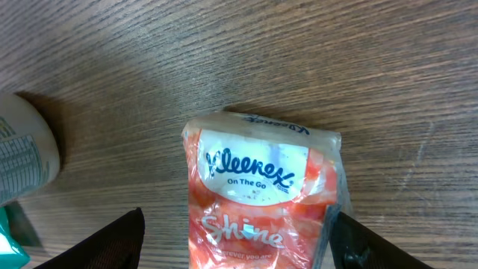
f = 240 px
Between the green packet and the bottle, the end-of-arm tool is nearest to the bottle.
